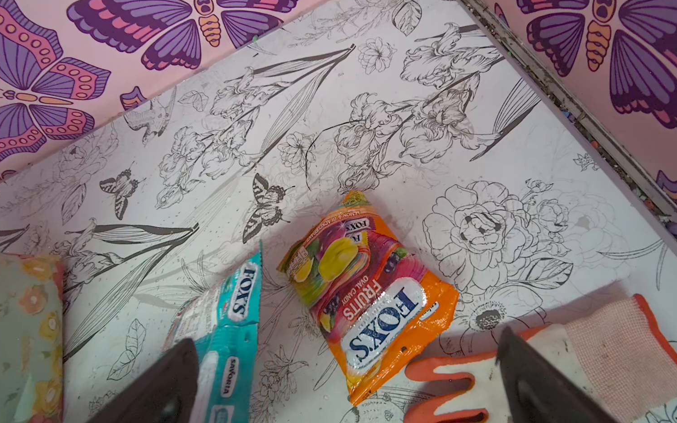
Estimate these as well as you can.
please estimate depth for the orange candy bag @ [372, 292]
In centimeters, please.
=> 29
Report the depth value at the orange glove @ [579, 368]. In centimeters, please.
=> 25
Is it the spot at pixel [631, 322] or the spot at pixel [173, 296] that's farther from the camera?
=> spot at pixel [173, 296]
If I'm looking through this camera, how far away is the spot at pixel [356, 411]? In centimeters, please.
=> 31
